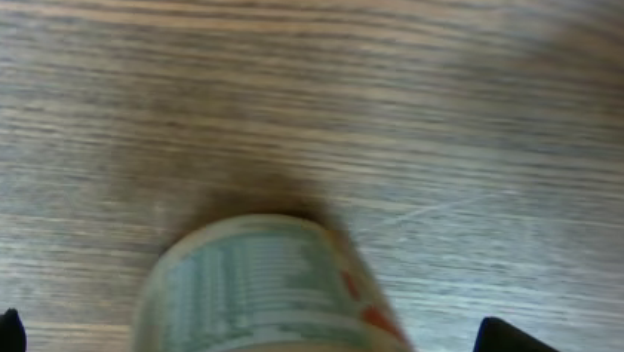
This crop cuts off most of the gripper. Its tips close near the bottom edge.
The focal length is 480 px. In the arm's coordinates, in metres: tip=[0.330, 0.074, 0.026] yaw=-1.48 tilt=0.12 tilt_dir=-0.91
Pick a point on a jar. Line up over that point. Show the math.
Jar: pixel (271, 351)
Going straight down, the gripper lands at: (234, 243)
Offset right in the image ~ 0.003 m
Offset up in the image ~ 0.010 m (measured in the arm's xy plane; from this camera angle, the point appears below the landing spot)
Image right, in the arm's axes = (cos(yaw), sin(yaw)) = (cos(-1.48), sin(-1.48)) = (0.091, -0.996)
Image up, in the arm's axes = (-sin(yaw), cos(yaw)) = (0.996, 0.091)
Move = offset right * image right + offset up * image up = 0.003 * (0.091, -0.996) + 0.010 * (0.996, 0.091) = (0.010, -0.002) m
Target = tip + move = (0.330, 0.074) + (0.010, -0.002) = (0.340, 0.072) m
Length of the move = sqrt(0.010**2 + (-0.002)**2) = 0.010 m
Lined up to begin with (within 0.02 m)? 0.010 < 0.02, so yes
